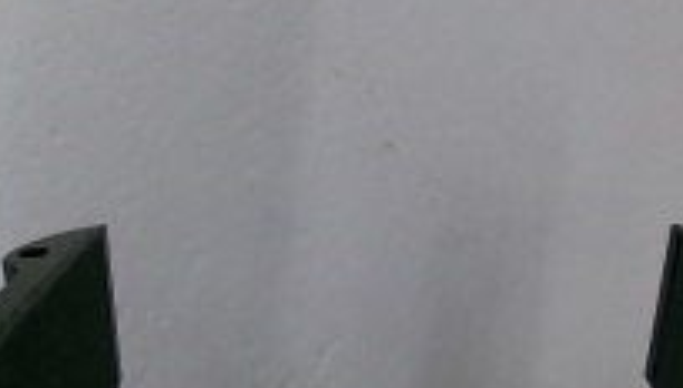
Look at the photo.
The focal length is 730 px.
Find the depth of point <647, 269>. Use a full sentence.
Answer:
The scene depth at point <647, 269> is 0.167 m.
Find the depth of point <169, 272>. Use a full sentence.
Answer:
The scene depth at point <169, 272> is 0.169 m.
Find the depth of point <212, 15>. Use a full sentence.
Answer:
The scene depth at point <212, 15> is 0.173 m.
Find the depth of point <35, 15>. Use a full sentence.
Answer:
The scene depth at point <35, 15> is 0.174 m.
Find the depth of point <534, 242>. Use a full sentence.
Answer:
The scene depth at point <534, 242> is 0.168 m.
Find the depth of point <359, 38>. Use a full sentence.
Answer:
The scene depth at point <359, 38> is 0.173 m.
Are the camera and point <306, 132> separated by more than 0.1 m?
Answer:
Yep
